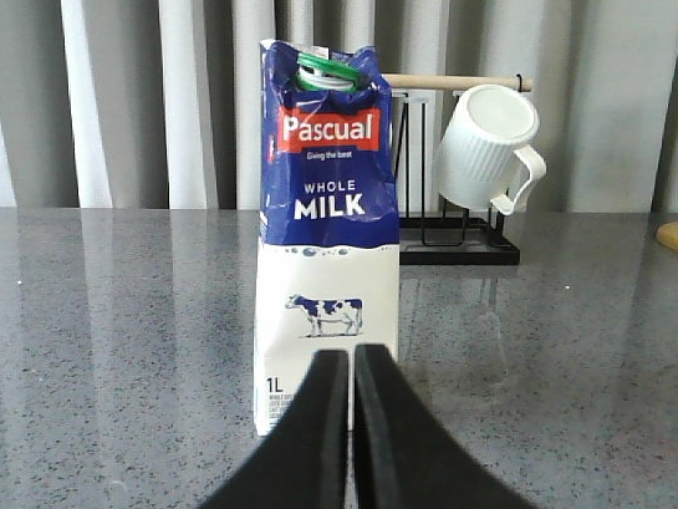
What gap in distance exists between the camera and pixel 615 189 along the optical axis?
2.644 feet

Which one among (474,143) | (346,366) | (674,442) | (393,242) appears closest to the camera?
(346,366)

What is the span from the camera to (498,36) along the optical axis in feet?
2.38

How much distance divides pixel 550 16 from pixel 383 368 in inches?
28.91

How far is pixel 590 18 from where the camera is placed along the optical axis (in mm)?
730

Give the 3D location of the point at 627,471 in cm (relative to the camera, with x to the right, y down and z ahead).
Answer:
(14.8, 11.1, 31.5)

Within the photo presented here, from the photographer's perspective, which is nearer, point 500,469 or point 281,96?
point 281,96

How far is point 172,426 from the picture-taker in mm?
348

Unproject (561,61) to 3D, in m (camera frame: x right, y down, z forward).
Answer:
(0.283, -0.245, 0.761)

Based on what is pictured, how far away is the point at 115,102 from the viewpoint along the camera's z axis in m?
0.72

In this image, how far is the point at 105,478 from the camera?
30.8 cm

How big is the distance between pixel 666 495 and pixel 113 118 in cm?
66.5

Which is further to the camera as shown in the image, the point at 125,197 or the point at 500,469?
the point at 125,197

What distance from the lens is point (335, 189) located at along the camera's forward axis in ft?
0.95

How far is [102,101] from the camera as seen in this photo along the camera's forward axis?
71.4 cm

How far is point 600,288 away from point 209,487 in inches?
15.68

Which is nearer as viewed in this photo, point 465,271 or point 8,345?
point 8,345

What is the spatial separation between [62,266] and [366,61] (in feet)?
1.29

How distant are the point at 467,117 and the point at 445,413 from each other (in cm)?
28.5

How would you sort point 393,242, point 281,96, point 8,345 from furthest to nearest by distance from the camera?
point 8,345 → point 393,242 → point 281,96

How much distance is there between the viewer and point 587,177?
2.640ft

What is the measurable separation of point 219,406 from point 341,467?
0.965ft

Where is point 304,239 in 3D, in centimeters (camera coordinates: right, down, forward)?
(-1.7, -0.7, 29.4)
